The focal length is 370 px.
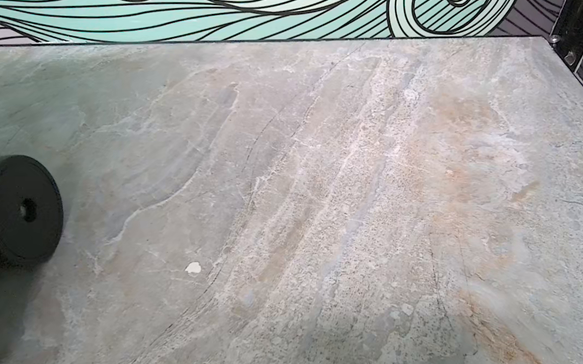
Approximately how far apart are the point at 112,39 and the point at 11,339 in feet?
1.07

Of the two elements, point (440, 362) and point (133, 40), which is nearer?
point (440, 362)

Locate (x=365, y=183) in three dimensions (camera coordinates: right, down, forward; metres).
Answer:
(0.053, 0.001, 0.252)

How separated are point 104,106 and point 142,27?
0.469 feet

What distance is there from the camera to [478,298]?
190mm

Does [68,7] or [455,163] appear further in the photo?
[68,7]

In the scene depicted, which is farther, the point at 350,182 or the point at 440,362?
the point at 350,182

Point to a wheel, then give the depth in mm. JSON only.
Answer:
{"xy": [13, 214], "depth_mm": 206}

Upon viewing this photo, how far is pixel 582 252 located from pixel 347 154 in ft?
0.53

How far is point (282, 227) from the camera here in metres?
0.23

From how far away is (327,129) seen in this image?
0.29m

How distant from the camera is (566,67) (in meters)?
0.34

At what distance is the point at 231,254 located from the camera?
0.22m

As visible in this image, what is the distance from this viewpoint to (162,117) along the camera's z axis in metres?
0.31

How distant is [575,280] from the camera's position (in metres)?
0.19

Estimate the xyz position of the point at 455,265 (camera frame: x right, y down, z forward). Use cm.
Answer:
(9.6, 4.6, 20.4)

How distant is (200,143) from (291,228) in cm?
10.3

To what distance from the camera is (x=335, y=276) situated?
20.5cm
